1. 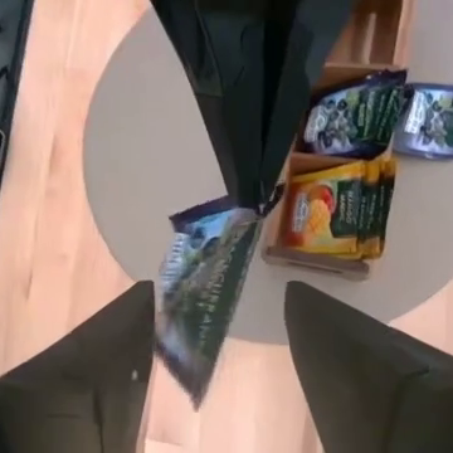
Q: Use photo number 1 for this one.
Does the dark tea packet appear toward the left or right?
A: right
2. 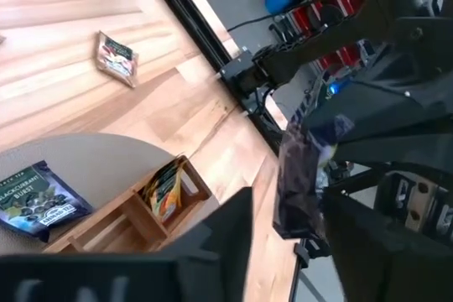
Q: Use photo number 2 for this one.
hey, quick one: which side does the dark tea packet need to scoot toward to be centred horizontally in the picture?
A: right
